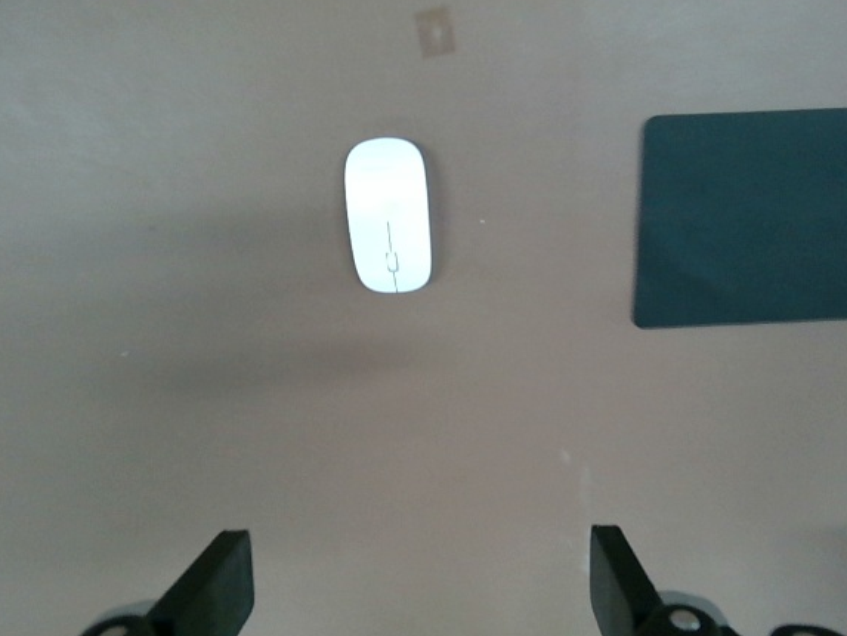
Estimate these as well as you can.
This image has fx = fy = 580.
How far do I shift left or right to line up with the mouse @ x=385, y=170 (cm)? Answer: Left 4.4 cm.
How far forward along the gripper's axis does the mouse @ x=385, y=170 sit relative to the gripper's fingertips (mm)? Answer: 263 mm.
